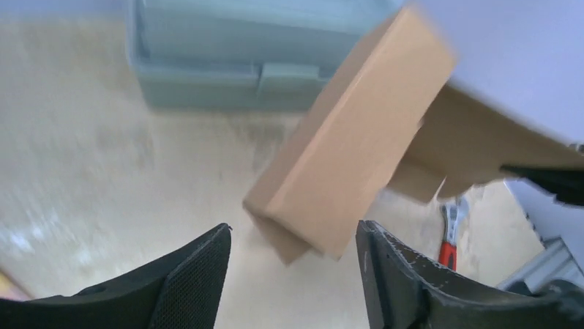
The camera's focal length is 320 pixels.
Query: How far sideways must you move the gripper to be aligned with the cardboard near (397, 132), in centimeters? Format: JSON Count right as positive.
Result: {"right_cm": 6.7}
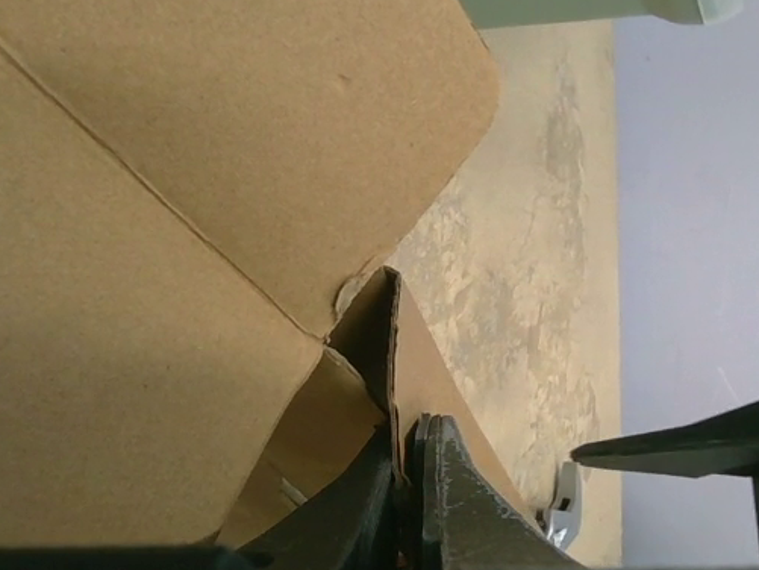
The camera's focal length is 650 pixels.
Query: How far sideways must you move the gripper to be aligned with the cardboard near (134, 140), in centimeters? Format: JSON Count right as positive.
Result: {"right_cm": -3.2}
